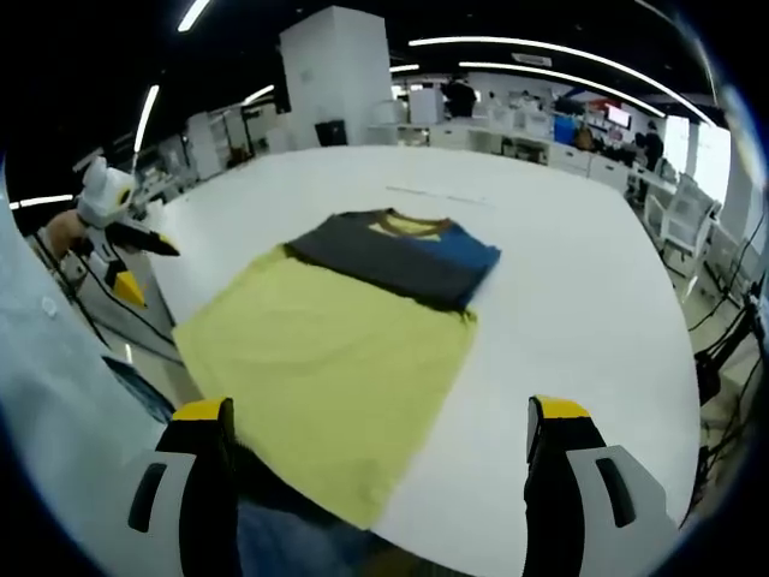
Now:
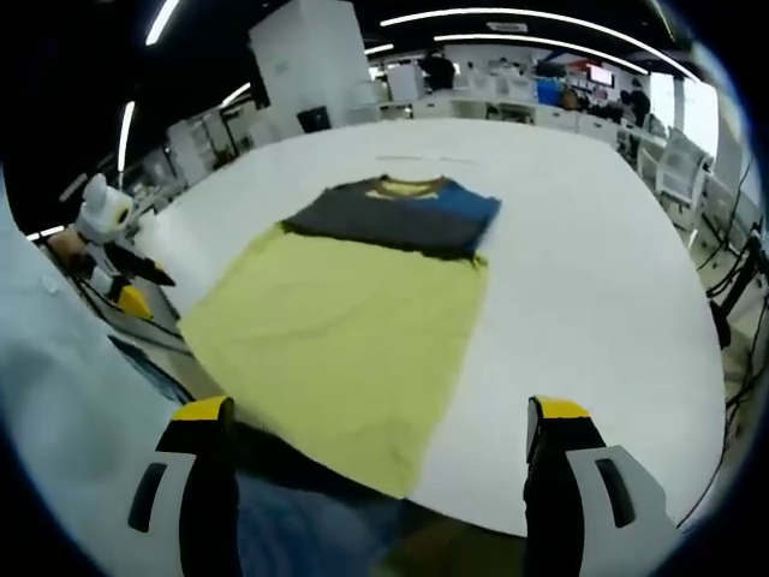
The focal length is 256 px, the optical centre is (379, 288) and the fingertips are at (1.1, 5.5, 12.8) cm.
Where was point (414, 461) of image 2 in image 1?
[381, 500]
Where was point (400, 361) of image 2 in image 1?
[380, 407]
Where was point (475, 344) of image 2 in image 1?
[451, 400]
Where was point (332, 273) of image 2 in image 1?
[326, 308]
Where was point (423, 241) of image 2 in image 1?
[418, 287]
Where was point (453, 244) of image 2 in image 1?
[447, 295]
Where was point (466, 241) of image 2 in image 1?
[460, 293]
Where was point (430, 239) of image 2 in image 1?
[425, 287]
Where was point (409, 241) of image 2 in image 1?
[404, 285]
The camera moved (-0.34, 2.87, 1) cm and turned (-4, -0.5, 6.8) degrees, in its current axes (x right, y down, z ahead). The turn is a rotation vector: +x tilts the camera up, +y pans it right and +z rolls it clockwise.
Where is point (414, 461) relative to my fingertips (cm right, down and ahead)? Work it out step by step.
In image 1: (381, 500)
Lens distortion: too large to triangulate
Depth ≈ 14.4 cm
Right of the camera ≈ 2.4 cm
Down from the camera ≈ 11.7 cm
Offset = (right, down, depth) - fingertips = (2.4, 11.7, 14.4) - (1.1, 5.5, 12.8) = (1.3, 6.2, 1.6) cm
Would closing now pinch that exact spot? no
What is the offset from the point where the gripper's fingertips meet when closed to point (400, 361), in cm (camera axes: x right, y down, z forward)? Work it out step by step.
In image 1: (380, 407)
Lens distortion: too large to triangulate
Depth ≈ 20.5 cm
Right of the camera ≈ 1.7 cm
Down from the camera ≈ 6.0 cm
Offset = (right, down, depth) - fingertips = (1.7, 6.0, 20.5) - (1.1, 5.5, 12.8) = (0.6, 0.5, 7.7) cm
Would closing now pinch that exact spot? no
